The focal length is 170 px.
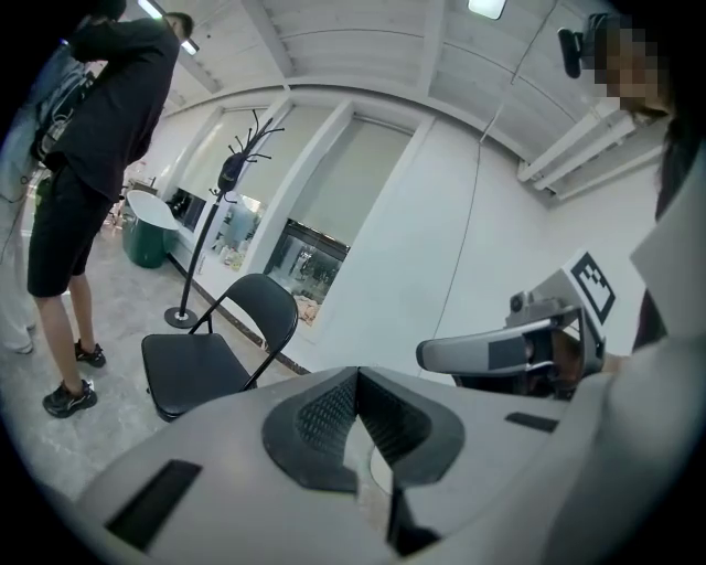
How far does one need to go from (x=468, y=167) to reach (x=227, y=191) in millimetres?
1940

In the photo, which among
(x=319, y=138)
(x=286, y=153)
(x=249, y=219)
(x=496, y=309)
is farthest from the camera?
(x=249, y=219)

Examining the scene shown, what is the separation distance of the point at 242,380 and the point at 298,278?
3.875 ft

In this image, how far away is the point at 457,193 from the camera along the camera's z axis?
3.697 feet

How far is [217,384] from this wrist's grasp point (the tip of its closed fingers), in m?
0.70

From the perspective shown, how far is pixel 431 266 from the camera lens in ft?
3.81

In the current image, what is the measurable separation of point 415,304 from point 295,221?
53.69 inches

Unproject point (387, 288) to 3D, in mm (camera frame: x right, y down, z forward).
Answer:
(235, 40, 1208)

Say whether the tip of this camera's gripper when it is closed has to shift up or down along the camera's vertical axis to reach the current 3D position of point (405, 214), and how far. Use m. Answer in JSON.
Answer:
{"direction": "up", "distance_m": 0.577}

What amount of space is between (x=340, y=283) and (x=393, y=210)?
2.271 feet

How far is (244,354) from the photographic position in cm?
115.3

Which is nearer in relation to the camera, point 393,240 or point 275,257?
point 393,240

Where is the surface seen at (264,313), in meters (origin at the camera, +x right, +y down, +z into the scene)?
(-0.375, 0.126, 0.627)

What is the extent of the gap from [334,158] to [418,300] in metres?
1.57

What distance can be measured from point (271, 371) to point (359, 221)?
146.3 centimetres

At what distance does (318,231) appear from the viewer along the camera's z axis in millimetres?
1478

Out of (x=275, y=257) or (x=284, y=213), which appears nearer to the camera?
(x=284, y=213)

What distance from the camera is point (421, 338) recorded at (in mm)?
1169

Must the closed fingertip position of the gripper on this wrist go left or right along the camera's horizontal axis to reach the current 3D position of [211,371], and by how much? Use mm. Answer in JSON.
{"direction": "left", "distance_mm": 573}

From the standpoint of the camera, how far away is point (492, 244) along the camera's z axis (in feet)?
3.57

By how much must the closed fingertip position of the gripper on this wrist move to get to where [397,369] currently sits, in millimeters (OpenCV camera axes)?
(317, 615, 1081)

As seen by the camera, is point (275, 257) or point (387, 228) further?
point (275, 257)

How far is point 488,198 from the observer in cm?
108.7

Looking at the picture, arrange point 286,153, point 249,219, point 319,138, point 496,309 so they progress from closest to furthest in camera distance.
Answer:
point 496,309 → point 319,138 → point 286,153 → point 249,219

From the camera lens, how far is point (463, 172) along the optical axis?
1.11m

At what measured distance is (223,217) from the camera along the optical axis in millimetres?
1650

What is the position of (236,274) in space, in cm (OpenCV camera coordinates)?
(-114.4, -8.6, 140.3)
